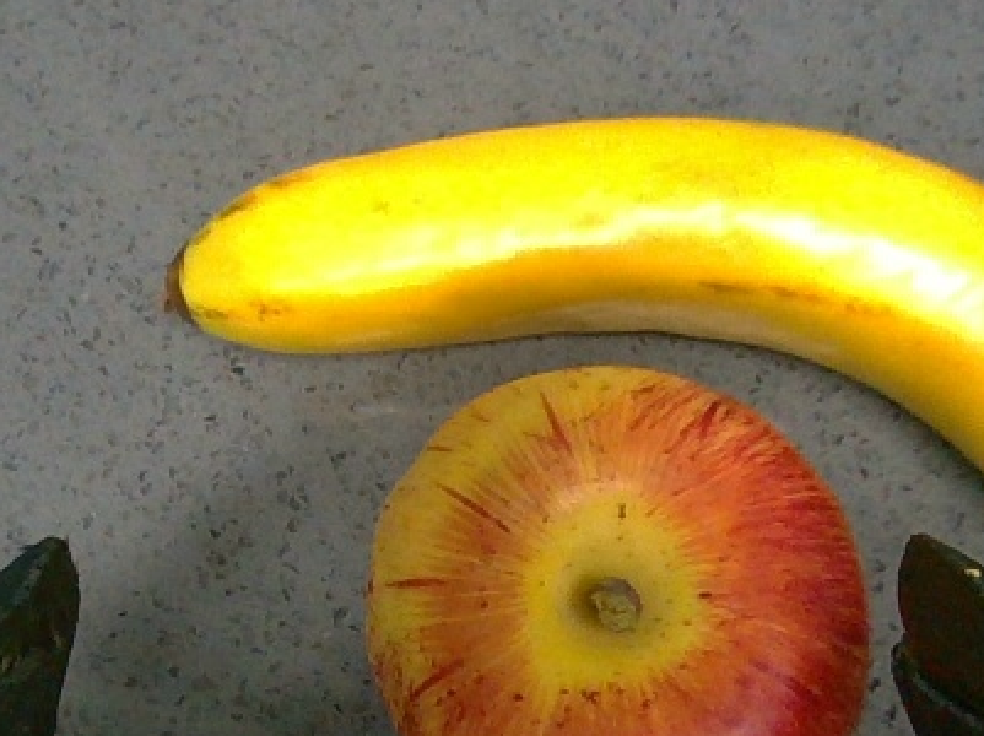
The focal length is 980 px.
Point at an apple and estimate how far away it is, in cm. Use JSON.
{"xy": [619, 604], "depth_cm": 11.8}
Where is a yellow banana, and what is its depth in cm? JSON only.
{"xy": [833, 249], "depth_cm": 16.7}
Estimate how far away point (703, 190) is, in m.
0.172
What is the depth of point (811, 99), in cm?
22.4
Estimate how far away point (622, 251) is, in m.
0.174
